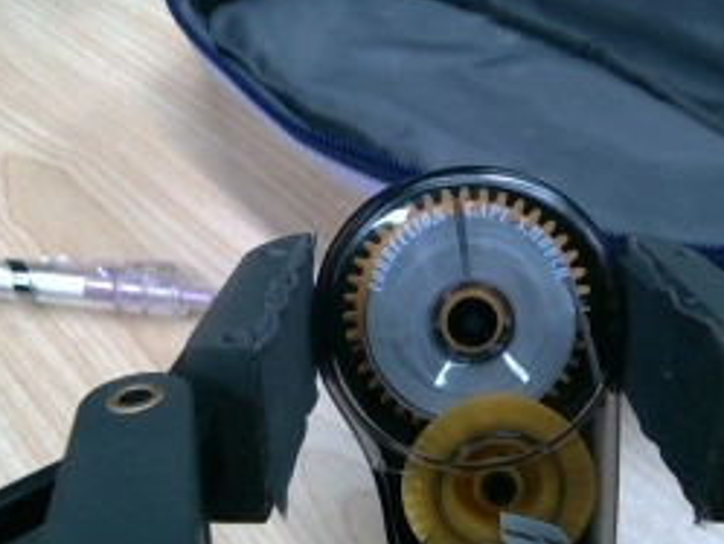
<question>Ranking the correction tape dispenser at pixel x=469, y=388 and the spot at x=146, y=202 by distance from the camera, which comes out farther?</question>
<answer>the spot at x=146, y=202</answer>
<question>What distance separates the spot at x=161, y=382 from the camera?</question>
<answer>approximately 68 millimetres</answer>
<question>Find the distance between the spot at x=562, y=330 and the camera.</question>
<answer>approximately 88 millimetres</answer>
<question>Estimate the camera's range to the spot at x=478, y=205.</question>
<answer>approximately 89 millimetres</answer>
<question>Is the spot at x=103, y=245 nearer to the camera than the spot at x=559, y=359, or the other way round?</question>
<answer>the spot at x=559, y=359</answer>
